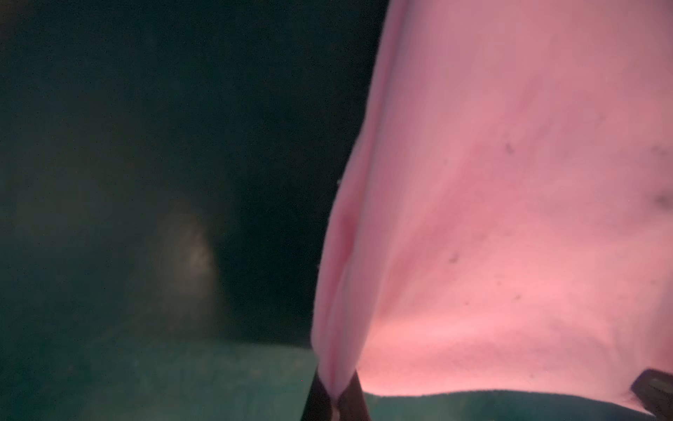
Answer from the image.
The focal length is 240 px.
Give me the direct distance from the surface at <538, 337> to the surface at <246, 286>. roughly 12.6 cm
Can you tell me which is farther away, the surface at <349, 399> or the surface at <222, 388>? The surface at <222, 388>, by depth.
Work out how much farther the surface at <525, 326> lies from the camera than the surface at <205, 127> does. My estimate is 3.9 cm.
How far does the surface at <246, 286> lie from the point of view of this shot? The depth is 8.3 cm.
